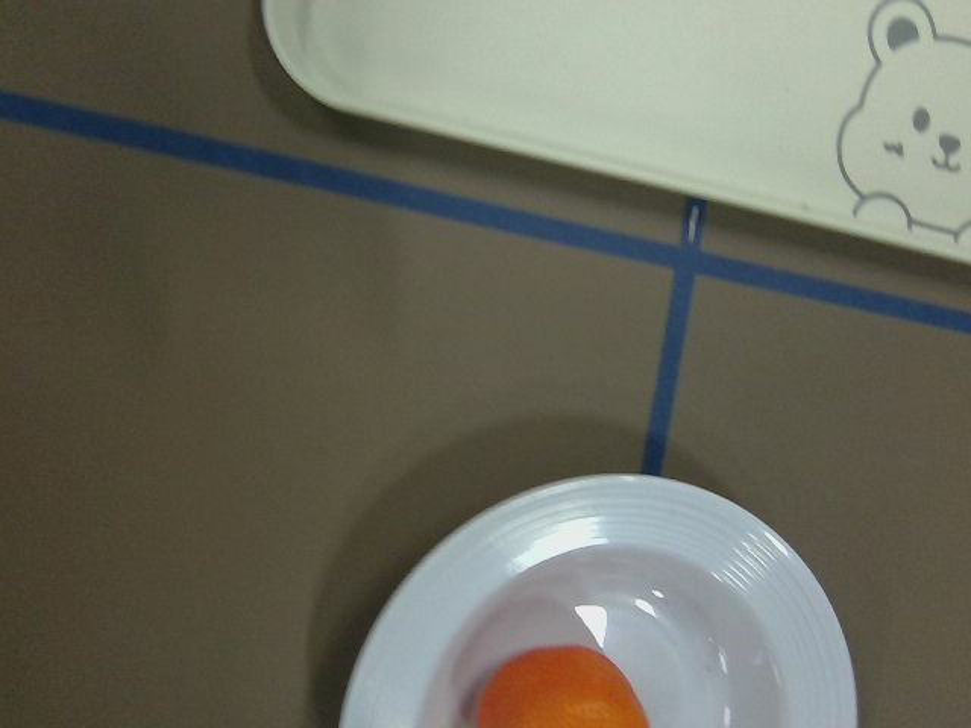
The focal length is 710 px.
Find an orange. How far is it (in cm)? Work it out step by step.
Pixel: (568, 686)
Opposite edges: (486, 687), (630, 687)
Size in pixels = 630 − 486 = 144 px
True size ≈ 5.6 cm
Depth = focal length × true size ÷ size in pixels = 710 × 5.6 ÷ 144 = 27.6 cm
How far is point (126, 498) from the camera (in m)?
0.273
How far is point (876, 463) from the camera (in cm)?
33.5
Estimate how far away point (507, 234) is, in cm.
29.3
